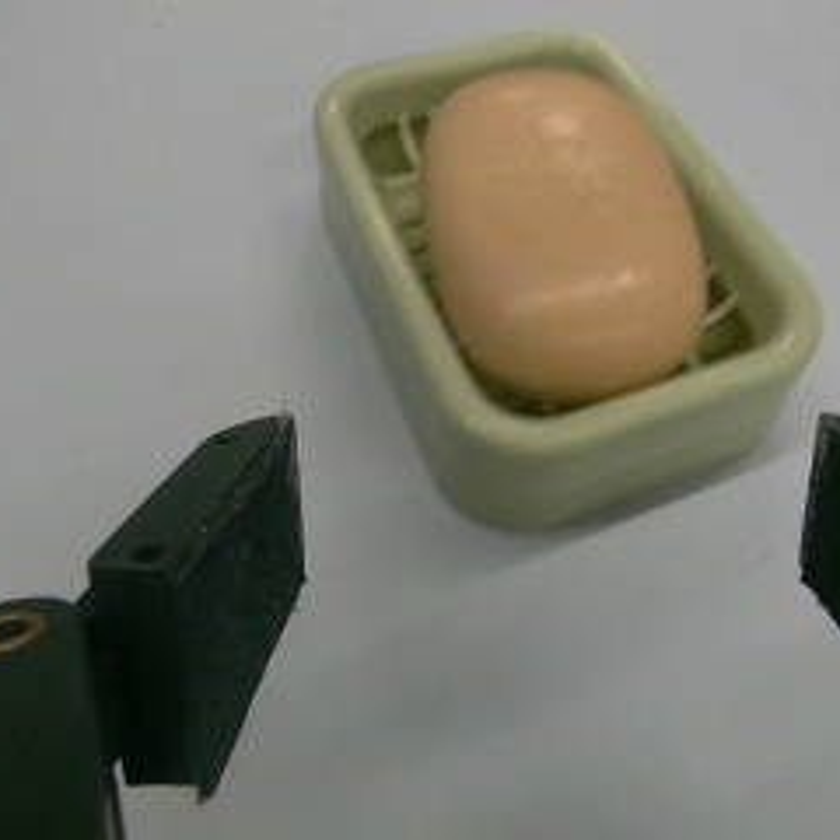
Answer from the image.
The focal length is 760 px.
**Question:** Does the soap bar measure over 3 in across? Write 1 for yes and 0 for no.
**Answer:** 0

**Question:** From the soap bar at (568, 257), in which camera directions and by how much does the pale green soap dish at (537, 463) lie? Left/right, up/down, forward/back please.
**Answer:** 0.3 in left; 1.6 in down; 0.3 in back

